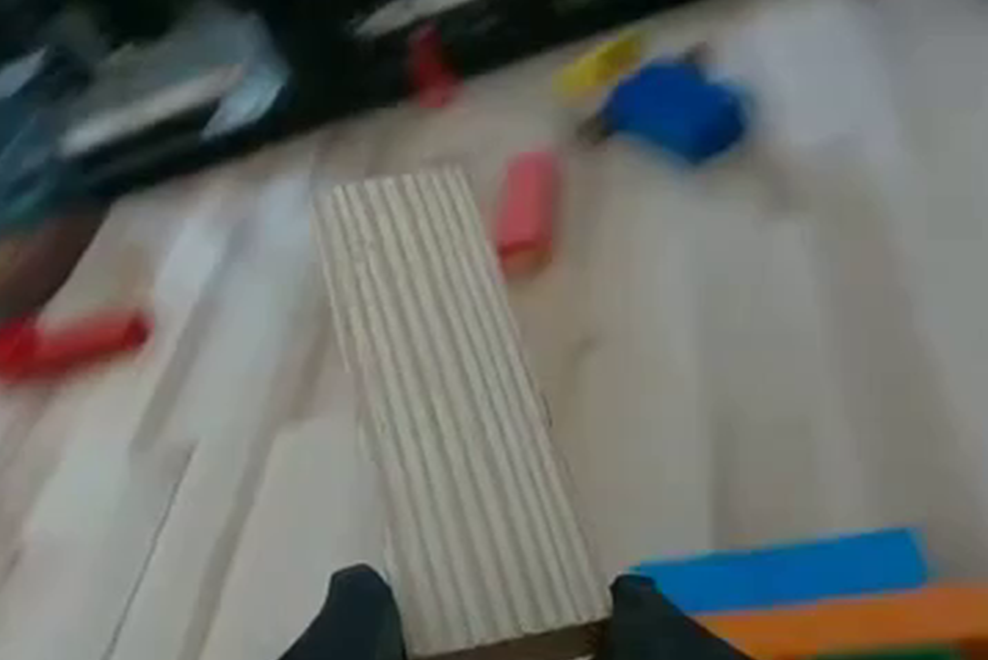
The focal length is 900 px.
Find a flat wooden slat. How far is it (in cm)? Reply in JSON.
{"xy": [448, 421], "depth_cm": 11.2}
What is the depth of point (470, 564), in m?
0.101
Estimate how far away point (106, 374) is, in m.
0.486
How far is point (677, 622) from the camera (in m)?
0.090
